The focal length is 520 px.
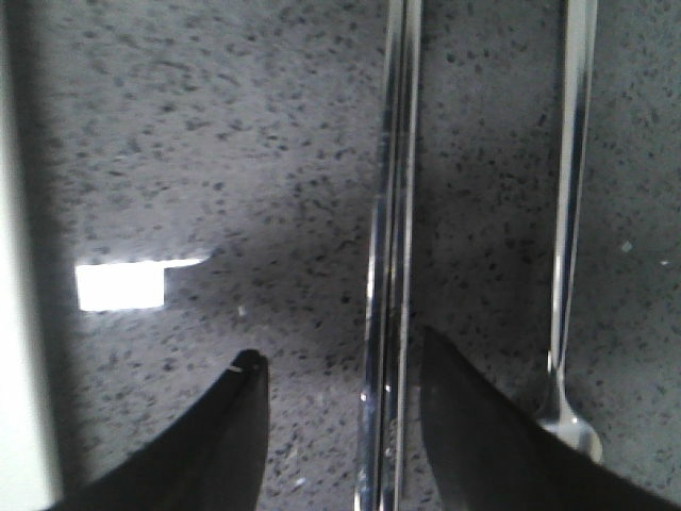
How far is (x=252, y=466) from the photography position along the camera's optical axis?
0.098 meters

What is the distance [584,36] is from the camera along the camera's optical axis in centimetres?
14.1

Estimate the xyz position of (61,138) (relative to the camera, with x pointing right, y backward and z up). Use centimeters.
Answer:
(-7.3, -14.1, 2.8)

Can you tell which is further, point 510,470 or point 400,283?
point 400,283

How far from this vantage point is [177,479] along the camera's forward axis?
0.068 m

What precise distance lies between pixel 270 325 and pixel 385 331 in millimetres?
33

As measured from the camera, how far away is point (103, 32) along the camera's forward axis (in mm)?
137

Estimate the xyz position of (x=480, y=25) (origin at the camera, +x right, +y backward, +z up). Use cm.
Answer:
(3.8, -14.0, 5.8)

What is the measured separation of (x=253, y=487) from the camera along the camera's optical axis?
0.326 ft

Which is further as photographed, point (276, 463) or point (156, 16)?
point (276, 463)

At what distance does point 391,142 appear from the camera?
0.143m

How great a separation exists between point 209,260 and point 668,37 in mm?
139

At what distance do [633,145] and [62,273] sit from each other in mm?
162

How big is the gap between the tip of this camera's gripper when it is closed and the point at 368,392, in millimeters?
41

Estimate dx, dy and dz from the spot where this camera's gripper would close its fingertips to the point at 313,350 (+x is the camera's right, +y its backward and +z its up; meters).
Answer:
(-0.010, -0.037, 0.000)

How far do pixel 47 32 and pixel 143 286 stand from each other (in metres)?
0.071

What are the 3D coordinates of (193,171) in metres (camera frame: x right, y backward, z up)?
(-0.039, -0.143, 0.019)

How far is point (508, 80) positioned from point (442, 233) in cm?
4.5

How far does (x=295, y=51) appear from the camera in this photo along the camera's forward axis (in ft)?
0.457

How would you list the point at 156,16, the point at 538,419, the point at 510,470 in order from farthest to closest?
the point at 538,419 > the point at 156,16 > the point at 510,470

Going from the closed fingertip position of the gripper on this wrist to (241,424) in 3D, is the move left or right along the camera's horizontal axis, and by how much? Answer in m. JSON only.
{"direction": "left", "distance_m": 0.019}

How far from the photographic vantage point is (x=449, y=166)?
0.145 meters

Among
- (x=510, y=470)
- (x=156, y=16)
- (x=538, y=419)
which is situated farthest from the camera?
(x=538, y=419)

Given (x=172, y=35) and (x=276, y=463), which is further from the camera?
(x=276, y=463)

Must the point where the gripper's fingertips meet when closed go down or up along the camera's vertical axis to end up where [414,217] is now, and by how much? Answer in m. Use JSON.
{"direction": "up", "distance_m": 0.039}

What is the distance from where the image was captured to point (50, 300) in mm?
148

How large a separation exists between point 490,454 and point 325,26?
111mm
